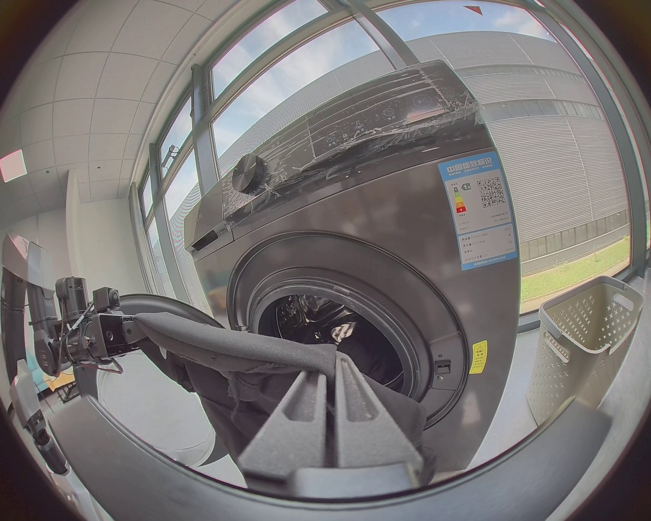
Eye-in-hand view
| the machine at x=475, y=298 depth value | 151 mm. |
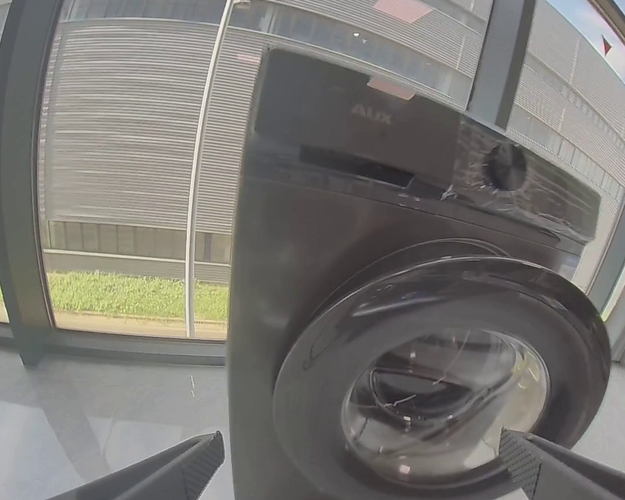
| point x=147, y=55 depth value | 754 mm. |
